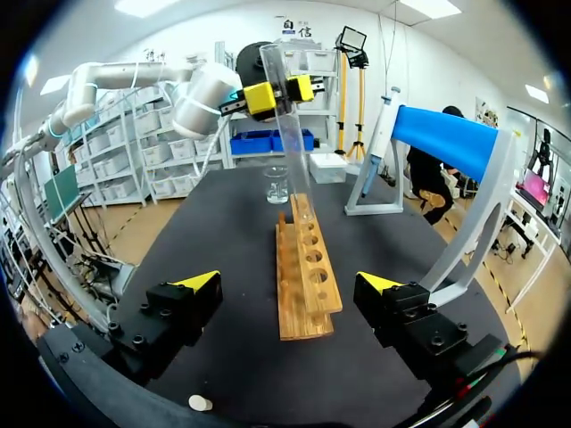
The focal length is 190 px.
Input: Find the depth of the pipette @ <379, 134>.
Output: About 29.6 centimeters.
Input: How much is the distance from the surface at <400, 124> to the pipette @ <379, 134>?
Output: About 4.6 centimeters.
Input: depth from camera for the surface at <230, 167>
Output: About 195.4 centimeters.
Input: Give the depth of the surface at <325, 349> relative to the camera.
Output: About 18.6 centimeters.
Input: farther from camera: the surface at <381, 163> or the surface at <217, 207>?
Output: The surface at <381, 163>.
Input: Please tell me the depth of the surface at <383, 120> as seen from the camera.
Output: About 28.5 centimeters.
